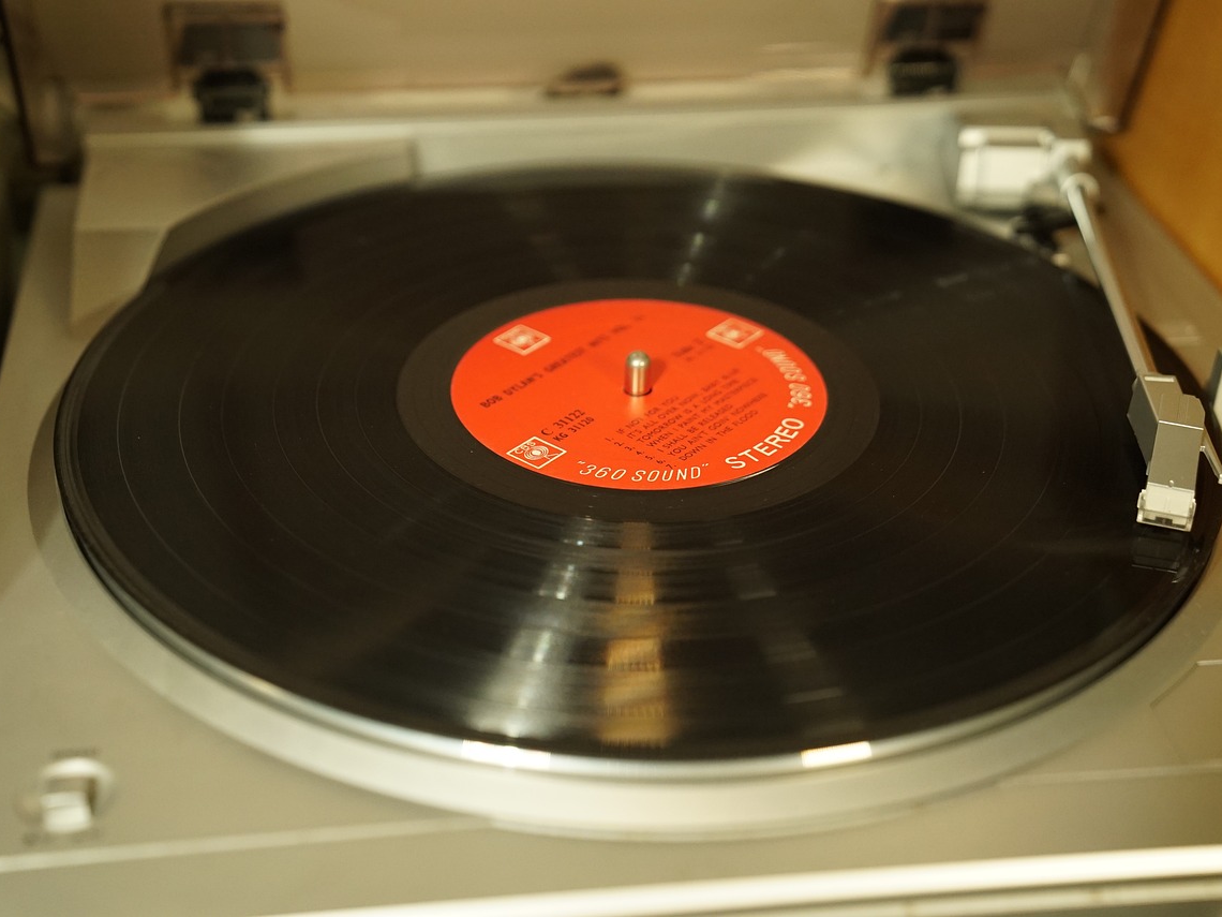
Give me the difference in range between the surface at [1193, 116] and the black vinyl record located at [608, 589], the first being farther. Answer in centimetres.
14.7 cm
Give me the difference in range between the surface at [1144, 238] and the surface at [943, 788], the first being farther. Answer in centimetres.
19.0 cm
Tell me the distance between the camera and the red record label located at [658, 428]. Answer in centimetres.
54.7 cm
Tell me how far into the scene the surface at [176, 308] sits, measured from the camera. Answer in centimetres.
57.3 cm
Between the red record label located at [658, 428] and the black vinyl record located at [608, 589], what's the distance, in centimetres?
7.9 cm
